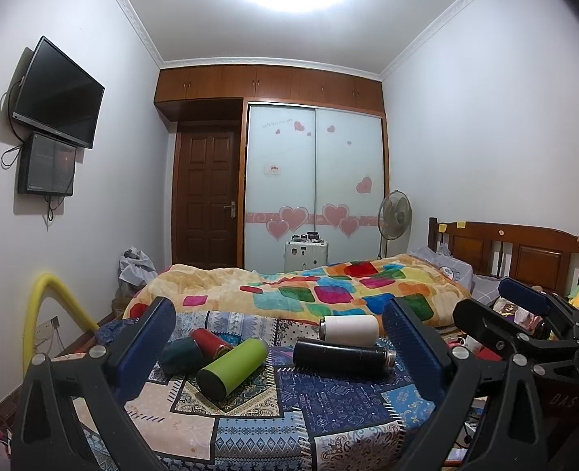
**Locate the wardrobe and estimate the distance from the camera (cm).**
<315, 186>, 244 cm

**What is the depth value of the patterned blue cloth at <319, 408>?**
around 34 cm

**I need to know which of the spot at pixel <221, 216> and the spot at pixel <420, 199> is farther from the camera.**
the spot at pixel <221, 216>

**distance from camera to the colourful blanket at <319, 291>?**
around 106 cm

